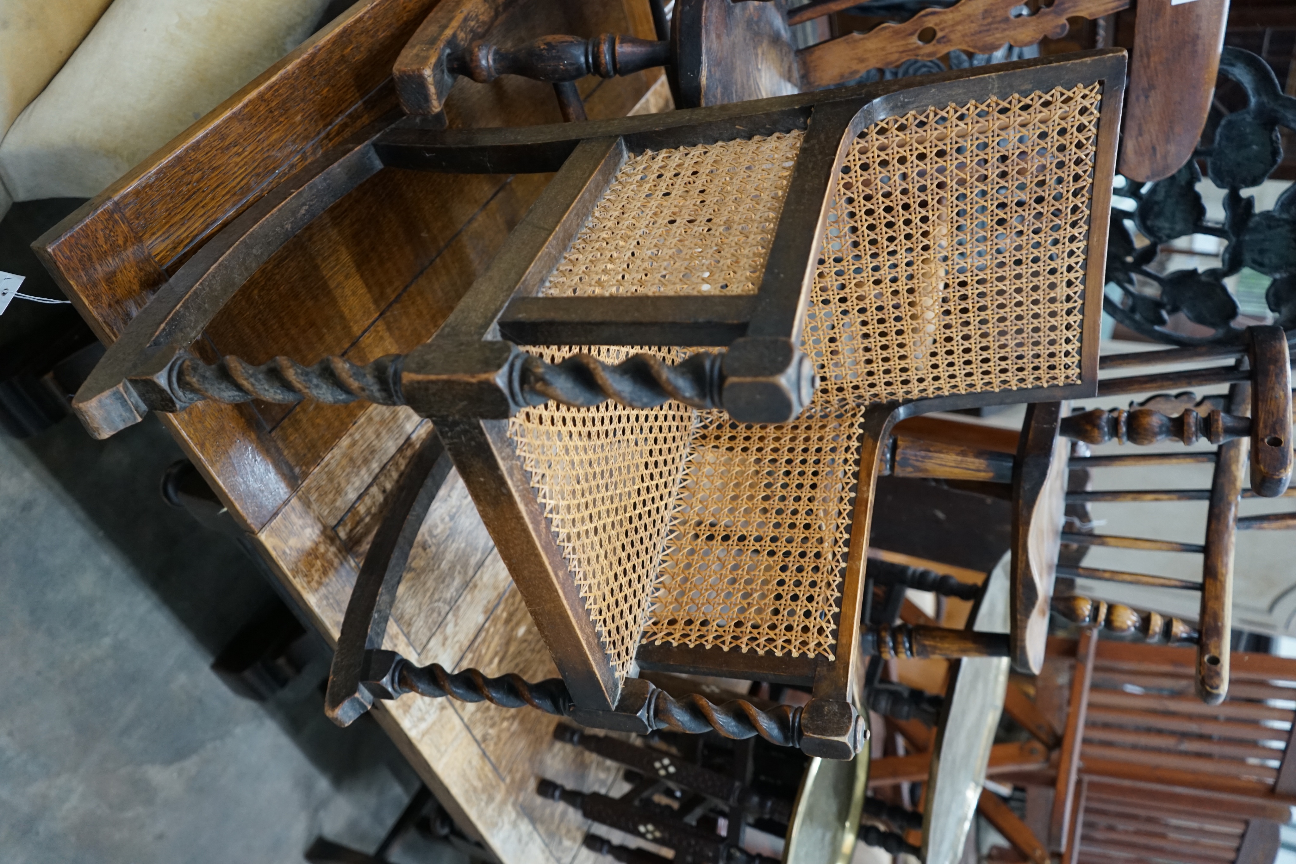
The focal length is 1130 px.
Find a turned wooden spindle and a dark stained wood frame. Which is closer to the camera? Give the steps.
Turned wooden spindle: pixel (560, 57), depth ≈ 93.8 cm
Dark stained wood frame: pixel (537, 261), depth ≈ 72.7 cm
Comparison: 72.7 < 93.8
Closer to the camera: dark stained wood frame
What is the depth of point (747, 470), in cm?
106.8
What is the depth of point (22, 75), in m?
0.982
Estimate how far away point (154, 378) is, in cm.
71.7
